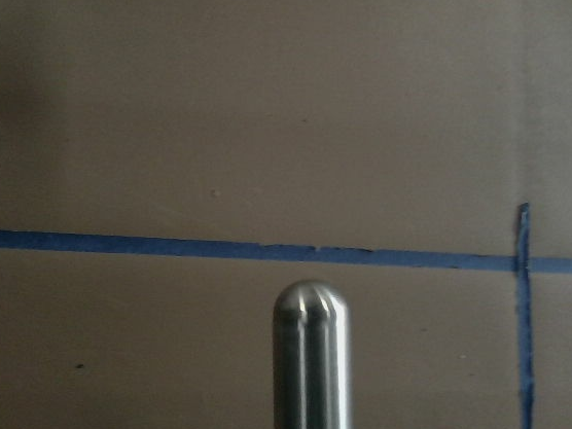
Compute the depth of the point at 104,302 in camera coordinates.
(a) 13.1cm
(b) 26.2cm
Answer:
(b) 26.2cm
Work out how far the point at 458,410 is from the camera's viewpoint.
(a) 47.5cm
(b) 28.7cm
Answer:
(b) 28.7cm
Is the point at 192,318 less than 40cm out from the lens?
(a) No
(b) Yes
Answer:
(b) Yes
